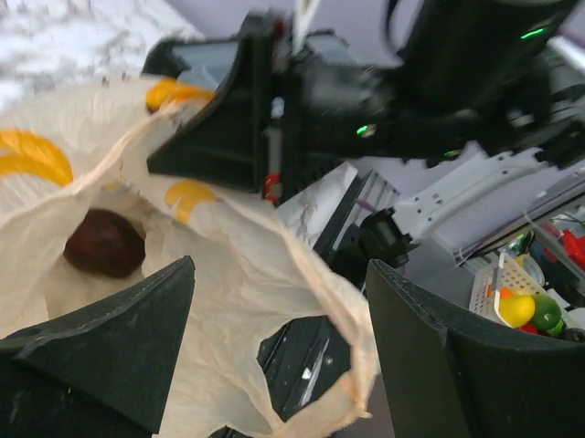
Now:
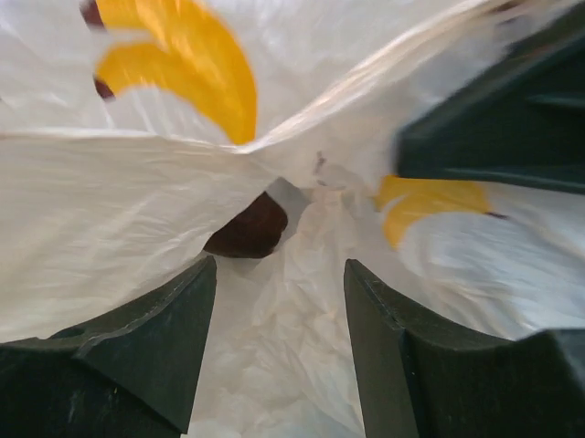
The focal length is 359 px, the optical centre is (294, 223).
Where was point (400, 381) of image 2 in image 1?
on the gripper
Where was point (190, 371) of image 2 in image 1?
on the gripper
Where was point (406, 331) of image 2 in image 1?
on the gripper
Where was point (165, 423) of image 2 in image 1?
on the gripper
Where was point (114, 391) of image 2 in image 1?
on the gripper
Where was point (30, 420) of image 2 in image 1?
on the gripper
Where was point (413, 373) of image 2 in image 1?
on the gripper
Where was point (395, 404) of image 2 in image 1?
on the gripper
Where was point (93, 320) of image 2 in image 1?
on the gripper
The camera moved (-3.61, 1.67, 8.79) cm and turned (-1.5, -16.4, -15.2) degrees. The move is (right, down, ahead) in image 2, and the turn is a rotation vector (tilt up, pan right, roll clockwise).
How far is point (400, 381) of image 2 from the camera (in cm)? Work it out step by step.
In image 1: it moves with the camera, so can't triangulate
Depth ≈ 7.0 cm
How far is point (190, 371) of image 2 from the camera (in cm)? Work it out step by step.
In image 1: it moves with the camera, so can't triangulate
Depth ≈ 11.2 cm
